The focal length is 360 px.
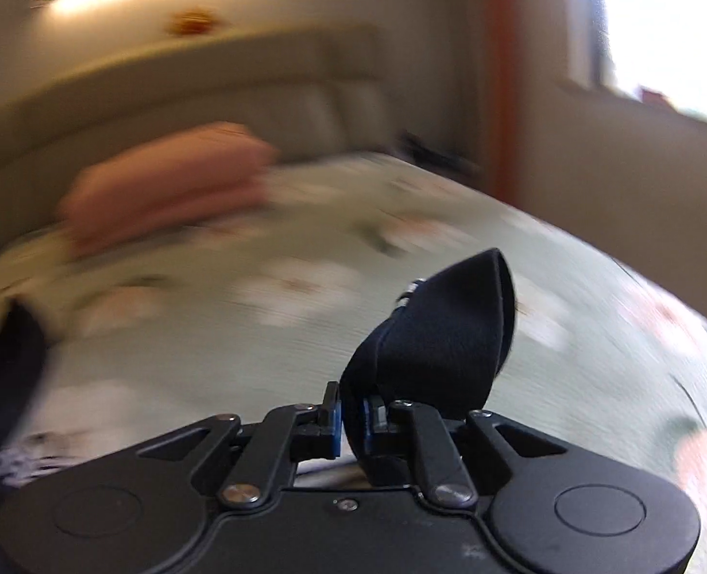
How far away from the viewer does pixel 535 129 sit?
1337 millimetres

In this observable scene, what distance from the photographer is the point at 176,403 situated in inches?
14.89

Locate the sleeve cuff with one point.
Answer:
(442, 341)

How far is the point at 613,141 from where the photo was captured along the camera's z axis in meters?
1.00

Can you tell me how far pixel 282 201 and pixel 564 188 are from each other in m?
1.16

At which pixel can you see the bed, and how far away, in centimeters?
[248,312], 53.7 centimeters

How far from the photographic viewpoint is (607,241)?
1162mm

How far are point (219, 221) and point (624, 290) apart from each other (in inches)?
37.85

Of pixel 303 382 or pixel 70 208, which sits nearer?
pixel 303 382

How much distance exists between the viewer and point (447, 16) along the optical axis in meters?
1.38

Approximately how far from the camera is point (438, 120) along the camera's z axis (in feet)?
5.82

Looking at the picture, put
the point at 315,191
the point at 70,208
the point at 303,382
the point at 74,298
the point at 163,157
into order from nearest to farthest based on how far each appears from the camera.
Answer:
the point at 303,382 < the point at 74,298 < the point at 70,208 < the point at 163,157 < the point at 315,191

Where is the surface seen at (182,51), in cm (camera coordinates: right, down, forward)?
(-68.4, -95.6, 109.5)

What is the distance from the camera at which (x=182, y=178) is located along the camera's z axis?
84.9 cm

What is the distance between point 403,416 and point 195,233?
0.89 m

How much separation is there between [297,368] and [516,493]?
1.285 feet

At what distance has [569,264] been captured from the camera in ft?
2.00

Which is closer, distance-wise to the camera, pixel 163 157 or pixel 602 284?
pixel 602 284

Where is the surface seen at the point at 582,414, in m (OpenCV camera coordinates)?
(0.256, 0.140, 0.323)
